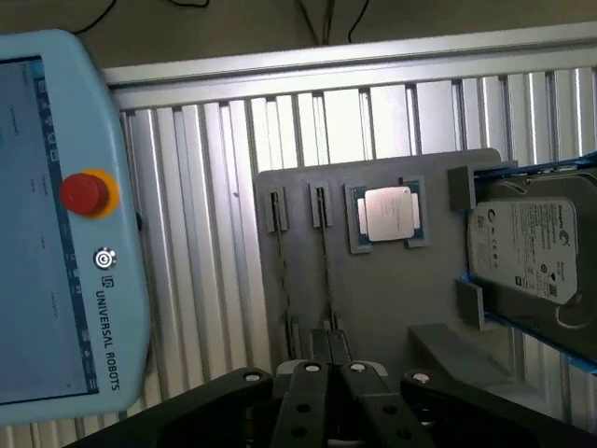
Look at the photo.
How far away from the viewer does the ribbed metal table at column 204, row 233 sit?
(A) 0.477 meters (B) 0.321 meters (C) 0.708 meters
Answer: B
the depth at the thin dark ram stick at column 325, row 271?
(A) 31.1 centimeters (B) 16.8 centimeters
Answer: A
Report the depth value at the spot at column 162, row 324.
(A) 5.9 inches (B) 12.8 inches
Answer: B
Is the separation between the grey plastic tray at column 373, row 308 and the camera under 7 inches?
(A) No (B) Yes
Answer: A
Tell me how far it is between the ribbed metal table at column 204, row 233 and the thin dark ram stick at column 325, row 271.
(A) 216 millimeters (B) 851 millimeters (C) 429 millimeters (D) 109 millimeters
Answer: D
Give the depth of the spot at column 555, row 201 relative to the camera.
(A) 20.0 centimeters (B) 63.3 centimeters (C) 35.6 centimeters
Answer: A
